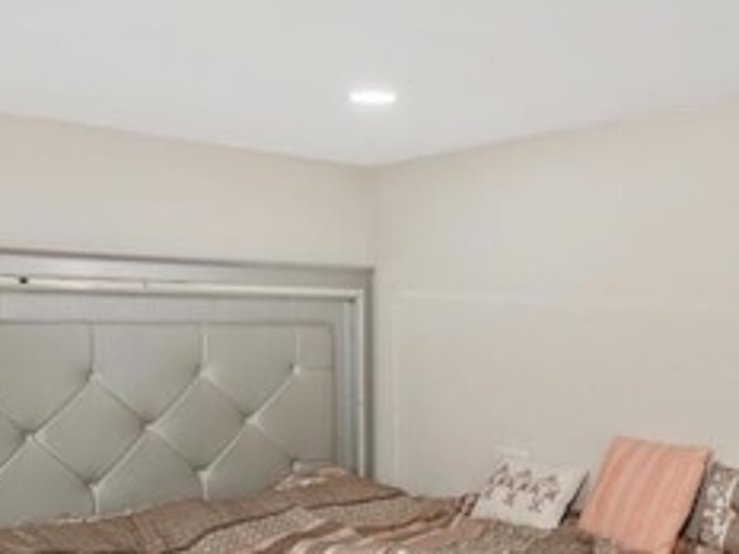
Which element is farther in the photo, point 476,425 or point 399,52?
point 476,425

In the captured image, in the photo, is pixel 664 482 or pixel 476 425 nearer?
pixel 664 482

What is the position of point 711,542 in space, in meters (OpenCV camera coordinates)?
(1.07, 0.83, 2.94)

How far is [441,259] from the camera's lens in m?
4.22

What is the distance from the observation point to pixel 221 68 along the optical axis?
2.92 meters

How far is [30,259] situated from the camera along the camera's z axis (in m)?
3.51

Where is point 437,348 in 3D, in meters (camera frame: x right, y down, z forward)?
(0.31, 0.31, 4.20)

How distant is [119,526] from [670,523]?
5.86 ft

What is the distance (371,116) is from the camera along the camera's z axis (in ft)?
11.4

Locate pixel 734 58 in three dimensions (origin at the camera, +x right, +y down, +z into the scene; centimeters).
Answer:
(101, -60, 268)

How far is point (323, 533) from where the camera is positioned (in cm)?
338

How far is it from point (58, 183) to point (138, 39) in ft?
3.74

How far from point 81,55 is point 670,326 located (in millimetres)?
1998

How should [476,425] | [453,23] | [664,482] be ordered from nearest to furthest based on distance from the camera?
[453,23] → [664,482] → [476,425]

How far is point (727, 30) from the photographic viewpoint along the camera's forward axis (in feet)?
8.01

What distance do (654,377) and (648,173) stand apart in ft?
2.35

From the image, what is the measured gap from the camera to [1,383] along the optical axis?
3.39 meters

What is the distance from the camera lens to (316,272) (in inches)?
169

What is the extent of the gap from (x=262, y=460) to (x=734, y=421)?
1.88 meters

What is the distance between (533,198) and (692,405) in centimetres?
105

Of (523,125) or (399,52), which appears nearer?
(399,52)

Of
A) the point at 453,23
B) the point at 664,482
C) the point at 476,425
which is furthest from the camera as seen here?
the point at 476,425

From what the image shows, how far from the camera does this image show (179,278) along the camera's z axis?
3.86 metres
